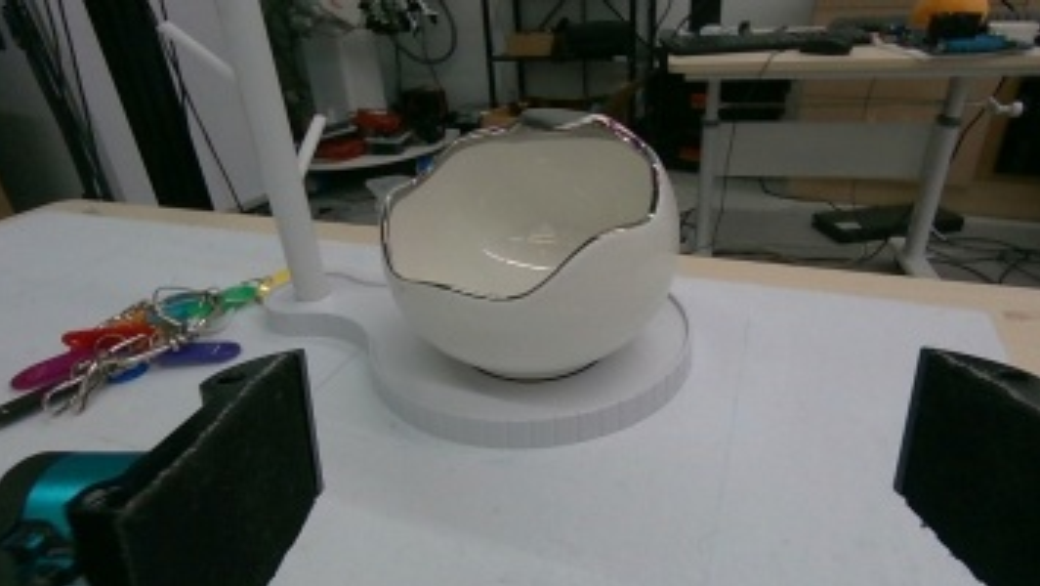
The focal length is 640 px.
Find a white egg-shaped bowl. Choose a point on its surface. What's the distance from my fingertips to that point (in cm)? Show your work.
Where the fingertips would meet: at (587, 400), depth ≈ 11.2 cm
White egg-shaped bowl: at (534, 241), depth ≈ 31.9 cm
Forward = object depth - fingertip depth = 31.9 - 11.2 = 20.7 cm
Right of the fingertips ≈ -1.0 cm
Down from the fingertips ≈ -6.4 cm
Straight-line distance = sqrt(forward^2 + right^2 + down^2) = sqrt(20.7^2 + (-1.0)^2 + (-6.4)^2) = 21.7 cm
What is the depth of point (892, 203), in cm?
219.0
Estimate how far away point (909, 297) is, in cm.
39.9
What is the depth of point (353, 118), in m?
2.745
